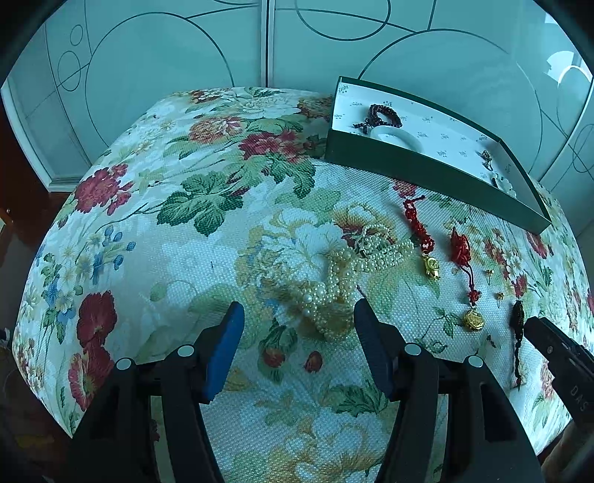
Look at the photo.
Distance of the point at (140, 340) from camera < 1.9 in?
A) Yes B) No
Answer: B
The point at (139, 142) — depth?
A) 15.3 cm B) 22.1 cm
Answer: B
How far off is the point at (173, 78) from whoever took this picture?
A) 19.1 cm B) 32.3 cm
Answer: B
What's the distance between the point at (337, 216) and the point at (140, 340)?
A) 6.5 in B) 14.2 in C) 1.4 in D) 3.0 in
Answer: A
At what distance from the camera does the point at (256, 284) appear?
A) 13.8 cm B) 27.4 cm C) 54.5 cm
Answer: A
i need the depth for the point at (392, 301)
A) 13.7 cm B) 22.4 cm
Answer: A
